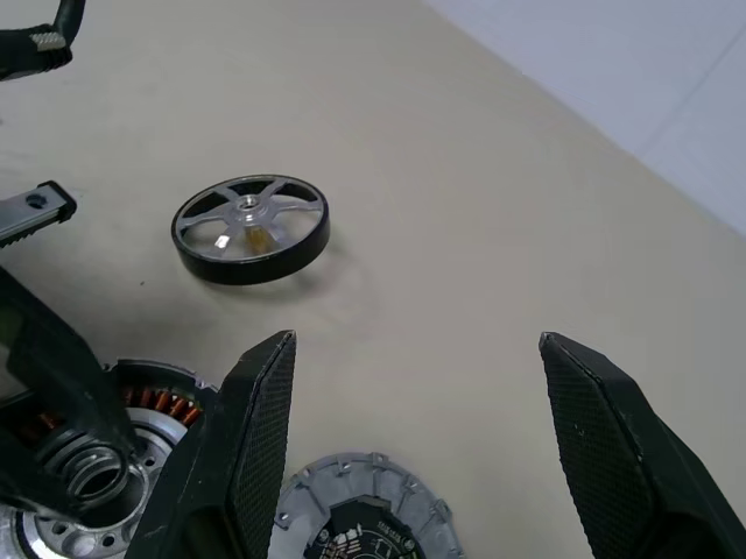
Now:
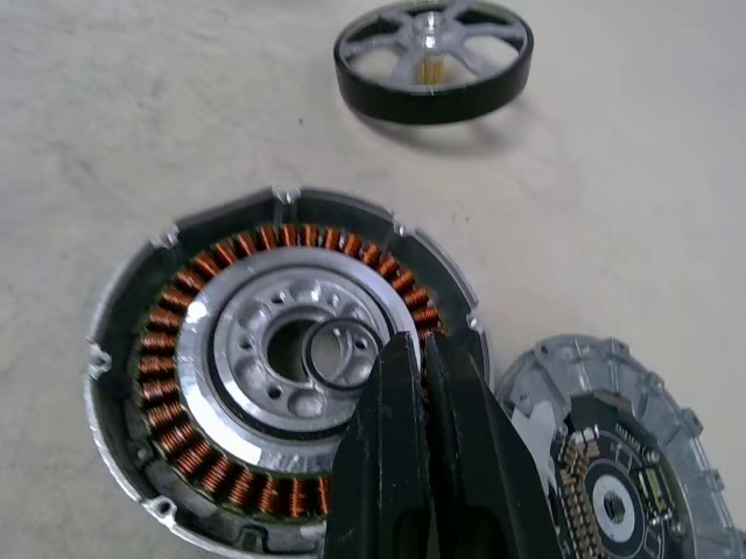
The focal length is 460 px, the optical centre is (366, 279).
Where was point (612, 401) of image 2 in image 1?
[376, 502]
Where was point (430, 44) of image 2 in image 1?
[249, 220]
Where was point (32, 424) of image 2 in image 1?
out of view
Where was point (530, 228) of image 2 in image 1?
[336, 359]
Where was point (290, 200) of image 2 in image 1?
[110, 369]
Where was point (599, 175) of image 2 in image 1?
[398, 305]
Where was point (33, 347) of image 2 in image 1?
out of view
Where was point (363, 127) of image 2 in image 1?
[197, 284]
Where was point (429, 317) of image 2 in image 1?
hidden
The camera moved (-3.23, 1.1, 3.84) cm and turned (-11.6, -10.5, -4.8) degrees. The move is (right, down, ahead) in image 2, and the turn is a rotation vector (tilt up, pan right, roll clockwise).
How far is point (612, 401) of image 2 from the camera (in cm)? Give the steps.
Same point in image 1: (376, 502)
Lens distortion: small
Without the rotation = (376, 502) rotated by (11.6, 10.5, 4.8) degrees = (444, 402)
Shift in x = 444 - 612 = -168 px
Pixels from centre = 444 - 366 = 78 px
Depth = (focal length * move right - pixels from centre * move ahead) / shift = (460 * (-3.23) - 78 * 3.84) / (-168) = (-1485.8 - 299.52) / (-168) = -1785.32 / (-168) = 10.6 cm
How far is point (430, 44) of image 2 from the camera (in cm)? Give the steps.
Same point in image 1: (249, 220)
Lens distortion: small
Without the rotation = (249, 220) rotated by (11.6, 10.5, 4.8) degrees = (342, 118)
Shift in x = 342 - 430 = -88 px
Pixels from centre = 342 - 366 = -24 px
Depth = (focal length * move right - pixels from centre * move ahead) / shift = (460 * (-3.23) - (-24) * 3.84) / (-88) = (-1485.8 - (-92.16)) / (-88) = -1393.64 / (-88) = 15.8 cm
